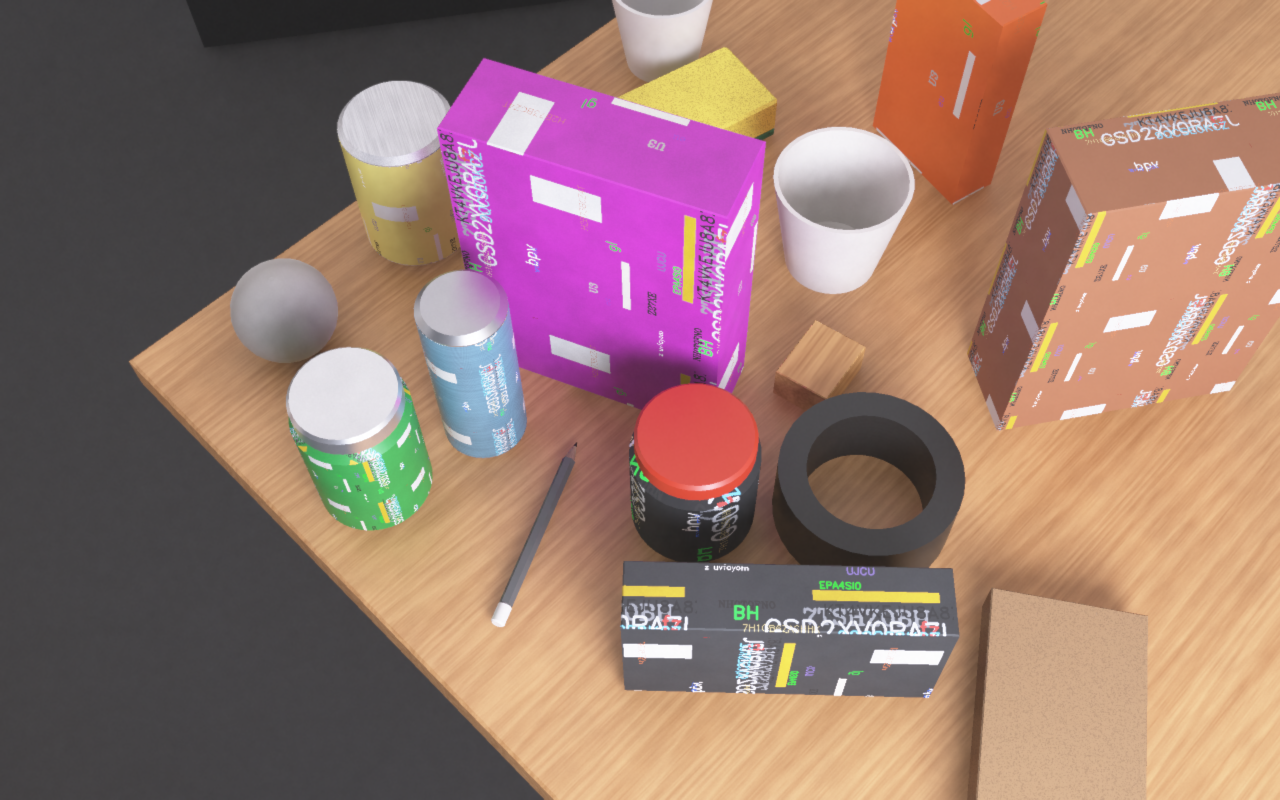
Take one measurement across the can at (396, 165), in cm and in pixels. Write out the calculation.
Actual size ≈ 12.4 cm
Edge pixels: (391, 81), (403, 264)
Size in pixels = √((403 - 391)² + (264 - 81)²) = 183 px
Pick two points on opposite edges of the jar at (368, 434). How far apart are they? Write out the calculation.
Actual size ≈ 6.7 cm
Edge pixels: (305, 463), (415, 413)
Size in pixels = √((415 - 305)² + (463 - 413)²) = 121 px
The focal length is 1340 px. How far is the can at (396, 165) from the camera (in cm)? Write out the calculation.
Distance from the camera = focal length · actual size / size in pixels = 1340 · 12.4 / 183 = 90.8 cm
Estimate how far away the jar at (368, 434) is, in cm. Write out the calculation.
Distance from the camera = focal length · actual size / size in pixels = 1340 · 6.7 / 121 = 74.2 cm
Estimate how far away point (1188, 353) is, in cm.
81.5
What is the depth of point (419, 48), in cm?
209.5
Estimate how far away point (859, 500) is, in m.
0.83
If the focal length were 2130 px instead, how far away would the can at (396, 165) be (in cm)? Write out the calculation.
Distance from the camera = focal length · actual size / size in pixels = 2130 · 12.4 / 183 = 144.3 cm
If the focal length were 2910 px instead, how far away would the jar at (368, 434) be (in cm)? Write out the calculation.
Distance from the camera = focal length · actual size / size in pixels = 2910 · 6.7 / 121 = 161.1 cm
